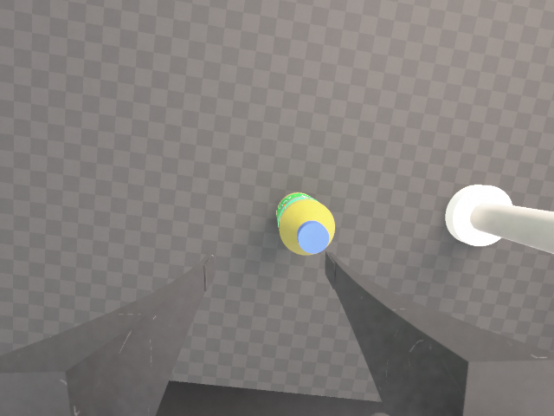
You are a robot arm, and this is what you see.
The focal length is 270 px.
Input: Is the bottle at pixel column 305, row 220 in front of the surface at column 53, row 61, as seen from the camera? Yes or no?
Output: yes
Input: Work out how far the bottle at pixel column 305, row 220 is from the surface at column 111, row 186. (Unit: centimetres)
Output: Close to 29.3 cm.
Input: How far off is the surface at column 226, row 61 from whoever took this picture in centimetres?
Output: That's 36.4 cm.
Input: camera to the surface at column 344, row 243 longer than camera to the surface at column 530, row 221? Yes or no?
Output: yes
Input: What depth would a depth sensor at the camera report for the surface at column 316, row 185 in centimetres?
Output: 39.2 cm from the camera.
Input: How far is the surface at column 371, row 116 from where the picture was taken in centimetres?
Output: 38.0 cm.
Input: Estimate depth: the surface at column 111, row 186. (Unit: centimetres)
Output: It's 38.3 cm away.
